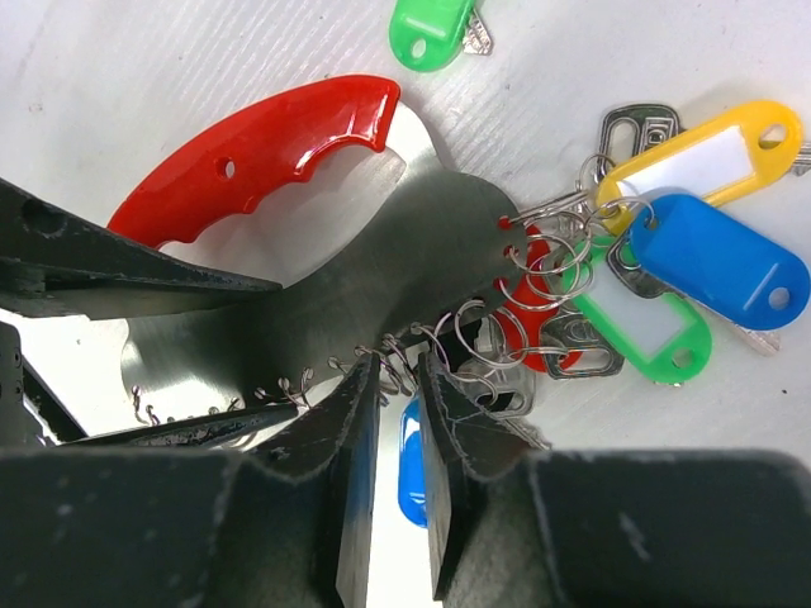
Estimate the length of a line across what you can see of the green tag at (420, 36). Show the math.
Actual size ≈ 2.3 cm
Edge pixels: (388, 36), (464, 36)
Apparent size = 464 - 388 = 76 px
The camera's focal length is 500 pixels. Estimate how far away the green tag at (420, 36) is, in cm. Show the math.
Depth = focal length × actual size / apparent size = 500 × 2.3 / 76 = 15.1 cm
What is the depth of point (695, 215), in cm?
12.5
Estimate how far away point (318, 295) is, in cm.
16.2
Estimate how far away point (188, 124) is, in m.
0.18
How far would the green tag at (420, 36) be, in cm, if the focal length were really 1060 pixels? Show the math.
Depth = focal length × actual size / apparent size = 1060 × 2.3 / 76 = 32.1 cm
